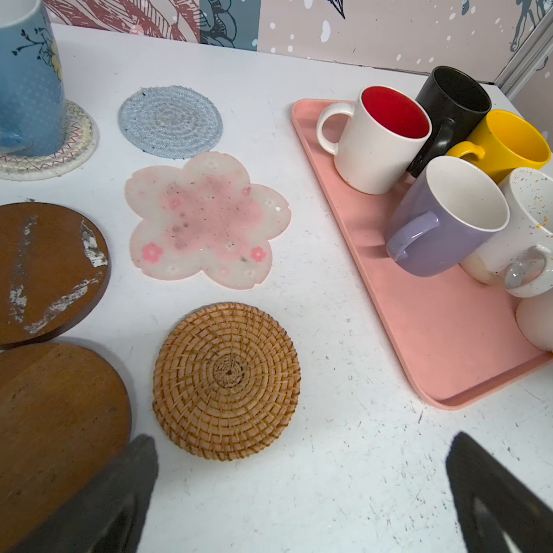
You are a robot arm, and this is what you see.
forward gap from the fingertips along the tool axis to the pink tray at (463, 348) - 17.9 cm
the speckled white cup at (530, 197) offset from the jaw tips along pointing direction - 27.6 cm
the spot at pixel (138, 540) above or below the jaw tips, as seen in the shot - below
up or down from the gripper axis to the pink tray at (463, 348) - down
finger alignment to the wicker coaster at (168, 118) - left 13.9 cm, up 7.3 cm
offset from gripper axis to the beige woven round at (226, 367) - left 5.3 cm, down 7.8 cm
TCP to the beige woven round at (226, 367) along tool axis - 11.7 cm
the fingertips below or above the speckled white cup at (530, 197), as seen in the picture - below
